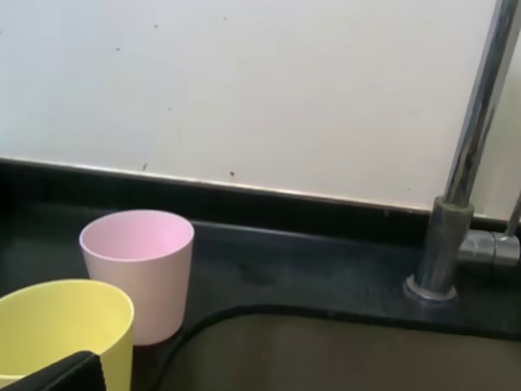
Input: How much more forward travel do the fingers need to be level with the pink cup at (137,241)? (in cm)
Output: 22.6
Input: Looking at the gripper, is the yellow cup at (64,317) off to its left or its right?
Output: left
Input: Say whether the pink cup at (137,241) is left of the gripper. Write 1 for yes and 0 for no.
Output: 1
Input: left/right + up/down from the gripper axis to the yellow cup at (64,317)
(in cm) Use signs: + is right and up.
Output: (-15.1, -9.2)
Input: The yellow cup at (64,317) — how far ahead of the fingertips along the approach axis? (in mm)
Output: 127
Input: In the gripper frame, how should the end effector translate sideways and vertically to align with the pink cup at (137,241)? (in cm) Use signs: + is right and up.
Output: (-14.5, -9.6)
